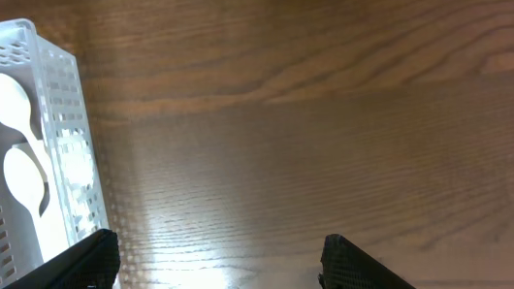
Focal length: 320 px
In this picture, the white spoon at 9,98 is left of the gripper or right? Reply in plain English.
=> left
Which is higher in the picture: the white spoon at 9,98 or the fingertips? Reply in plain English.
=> The white spoon at 9,98 is higher in the picture.
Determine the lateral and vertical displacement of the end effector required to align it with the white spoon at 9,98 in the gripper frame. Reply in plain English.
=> It's 21.4 centimetres left and 2.1 centimetres down in the gripper's frame.
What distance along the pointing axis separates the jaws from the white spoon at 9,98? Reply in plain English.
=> 23.4 centimetres more.
